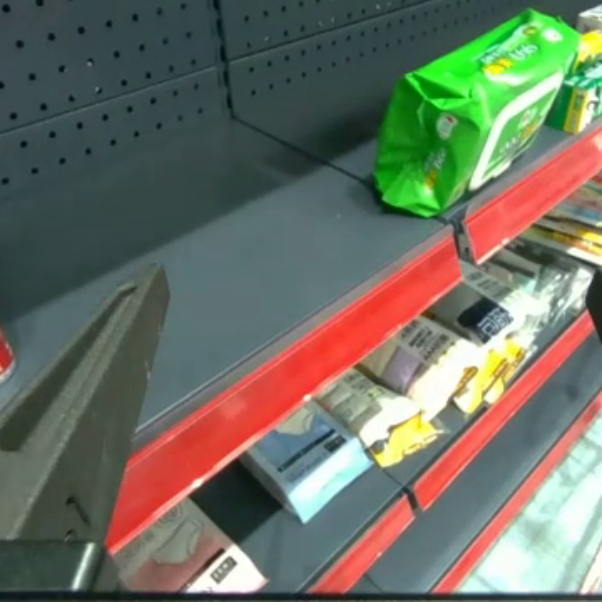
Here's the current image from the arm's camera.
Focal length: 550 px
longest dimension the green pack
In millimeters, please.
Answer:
208 mm
